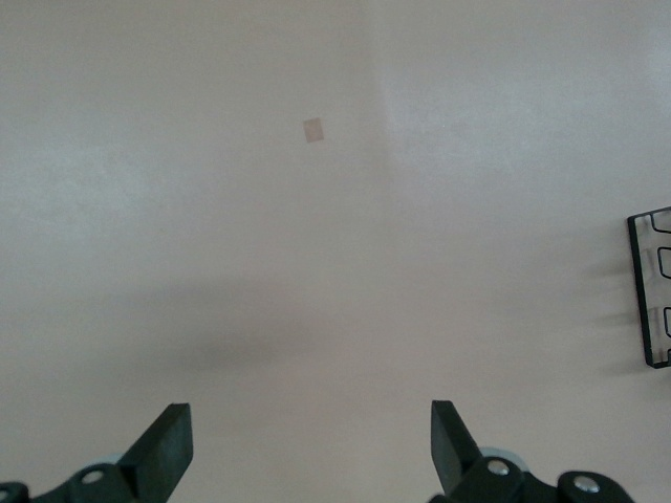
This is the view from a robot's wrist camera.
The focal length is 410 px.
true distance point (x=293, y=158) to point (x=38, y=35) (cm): 37.0
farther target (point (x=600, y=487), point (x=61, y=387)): point (x=61, y=387)
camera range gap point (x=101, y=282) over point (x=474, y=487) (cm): 47.9
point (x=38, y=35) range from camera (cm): 53.2
